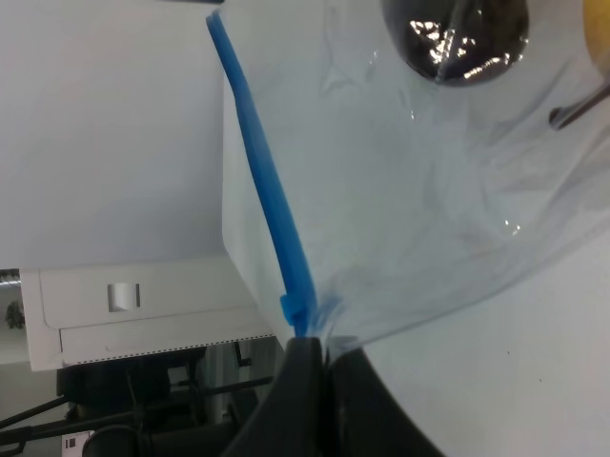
Input: How far is point x=291, y=434 to point x=540, y=283, in cm? Return JSON.
Output: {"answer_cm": 20.2}
Input: Depth reading at point x=315, y=404, in cm? Return JSON.
Output: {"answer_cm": 9.2}
Input: i need the depth for point x=313, y=367
Give it in cm. Return JSON.
Output: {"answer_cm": 10.0}
Input: Which lies at a shorter distance from the camera: point x=354, y=369 or point x=380, y=441? Return JSON.
Output: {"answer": "point x=380, y=441"}
